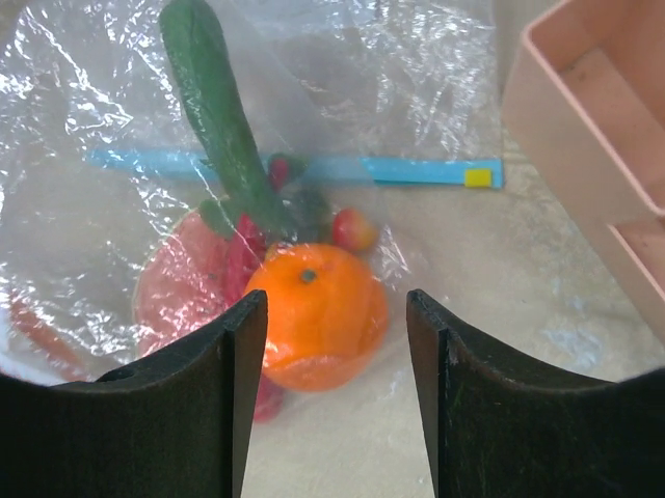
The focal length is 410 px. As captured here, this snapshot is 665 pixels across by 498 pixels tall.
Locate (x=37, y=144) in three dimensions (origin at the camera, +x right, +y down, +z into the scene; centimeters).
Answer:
(-24.3, -8.9, 32.4)

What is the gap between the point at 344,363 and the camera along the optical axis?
20.6 cm

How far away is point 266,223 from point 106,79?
0.197 m

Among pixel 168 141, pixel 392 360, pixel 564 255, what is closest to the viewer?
pixel 564 255

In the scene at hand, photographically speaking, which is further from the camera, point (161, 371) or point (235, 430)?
point (235, 430)

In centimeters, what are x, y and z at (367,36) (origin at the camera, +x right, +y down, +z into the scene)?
(1.7, -13.6, 25.2)

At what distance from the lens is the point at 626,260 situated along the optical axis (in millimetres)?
189

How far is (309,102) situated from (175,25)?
0.092 m

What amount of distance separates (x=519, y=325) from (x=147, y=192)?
0.265 metres

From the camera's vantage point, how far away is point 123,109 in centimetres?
30.1

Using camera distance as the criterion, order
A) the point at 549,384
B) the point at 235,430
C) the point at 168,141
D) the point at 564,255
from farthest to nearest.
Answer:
the point at 168,141 > the point at 564,255 > the point at 235,430 > the point at 549,384

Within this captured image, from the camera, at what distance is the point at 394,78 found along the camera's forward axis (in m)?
0.248

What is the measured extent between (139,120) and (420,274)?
230 mm

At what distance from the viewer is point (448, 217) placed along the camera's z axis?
9.48 inches

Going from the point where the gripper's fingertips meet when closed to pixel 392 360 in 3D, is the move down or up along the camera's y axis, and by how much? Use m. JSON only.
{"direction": "down", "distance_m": 0.049}

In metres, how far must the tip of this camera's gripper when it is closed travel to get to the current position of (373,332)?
0.071

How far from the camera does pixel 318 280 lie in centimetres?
20.3

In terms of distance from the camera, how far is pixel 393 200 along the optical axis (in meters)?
0.249

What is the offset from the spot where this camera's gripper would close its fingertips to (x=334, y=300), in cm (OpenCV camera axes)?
(-0.1, 0.7, 5.1)

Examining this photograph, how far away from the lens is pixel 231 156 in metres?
0.202

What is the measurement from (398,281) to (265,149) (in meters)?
0.123

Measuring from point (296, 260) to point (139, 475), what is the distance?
0.153 metres

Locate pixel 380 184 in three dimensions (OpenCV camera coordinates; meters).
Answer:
(0.025, -0.043, 0.251)

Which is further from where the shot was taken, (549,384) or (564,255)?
(564,255)

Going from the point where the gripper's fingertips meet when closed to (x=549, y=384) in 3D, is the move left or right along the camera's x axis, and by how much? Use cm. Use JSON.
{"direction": "right", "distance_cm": 3.5}

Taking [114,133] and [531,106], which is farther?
[114,133]

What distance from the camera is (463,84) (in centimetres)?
23.7
